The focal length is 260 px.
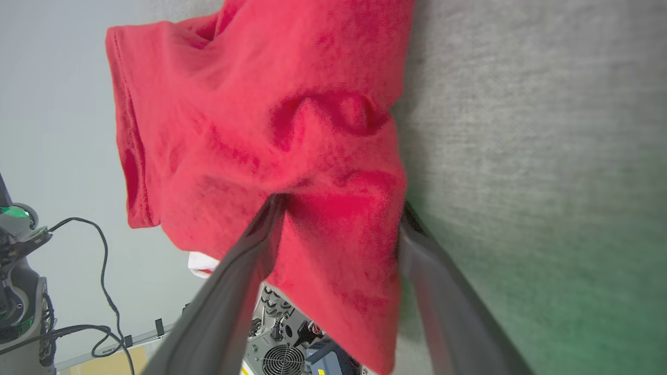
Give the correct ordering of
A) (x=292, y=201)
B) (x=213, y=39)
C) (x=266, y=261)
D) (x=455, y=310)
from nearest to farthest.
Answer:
(x=455, y=310), (x=266, y=261), (x=292, y=201), (x=213, y=39)

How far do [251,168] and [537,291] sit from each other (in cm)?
10.1

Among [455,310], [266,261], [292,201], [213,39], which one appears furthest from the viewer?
[213,39]

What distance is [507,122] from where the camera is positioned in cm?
6.5

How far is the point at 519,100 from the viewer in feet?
0.204

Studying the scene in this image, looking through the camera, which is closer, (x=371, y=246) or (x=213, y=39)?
(x=371, y=246)

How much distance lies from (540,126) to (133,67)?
0.220 m

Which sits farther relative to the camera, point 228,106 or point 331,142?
point 228,106

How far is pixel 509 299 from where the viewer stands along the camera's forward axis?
0.075 metres

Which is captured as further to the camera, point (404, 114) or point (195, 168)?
point (195, 168)

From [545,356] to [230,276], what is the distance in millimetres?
93

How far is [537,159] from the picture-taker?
0.204ft

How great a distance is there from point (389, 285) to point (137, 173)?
206 millimetres

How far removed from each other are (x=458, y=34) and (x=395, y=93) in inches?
0.87

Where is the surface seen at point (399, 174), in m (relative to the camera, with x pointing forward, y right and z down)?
(0.083, 0.021, -0.004)

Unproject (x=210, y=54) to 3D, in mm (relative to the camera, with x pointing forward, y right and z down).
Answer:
(123, -59, -64)

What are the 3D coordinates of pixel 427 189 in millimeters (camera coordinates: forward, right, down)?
(85, 31, 1)

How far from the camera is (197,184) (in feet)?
0.406

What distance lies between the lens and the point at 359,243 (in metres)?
0.091

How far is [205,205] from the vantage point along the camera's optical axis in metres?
0.129

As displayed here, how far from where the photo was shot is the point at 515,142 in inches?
2.55

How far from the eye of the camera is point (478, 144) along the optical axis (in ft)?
0.233

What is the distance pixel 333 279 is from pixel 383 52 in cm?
8.1
